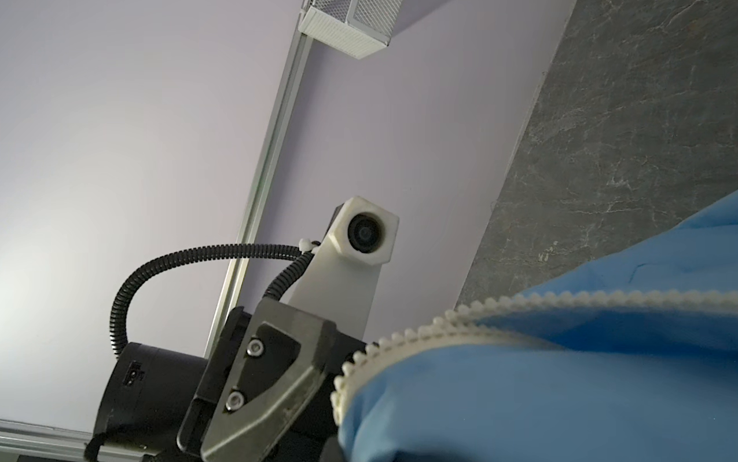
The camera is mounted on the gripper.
From the camera, the point at (251,281) is more distant than the point at (370,13) by 8.0 in.
Measured from the camera, the point at (535,170) is 23.4 in away.
The estimated depth of the point at (346,157) from the camera is 25.7 in.
The point at (449,15) and the point at (346,157) are 10.5 in apart.
In this image, the depth of the point at (449,15) is roughly 25.0 in.
In the real scene, the point at (535,170) and the point at (370,13) are separated by 12.6 in, point to point.
The distance from the camera to the point at (525,23) is 26.0 in.
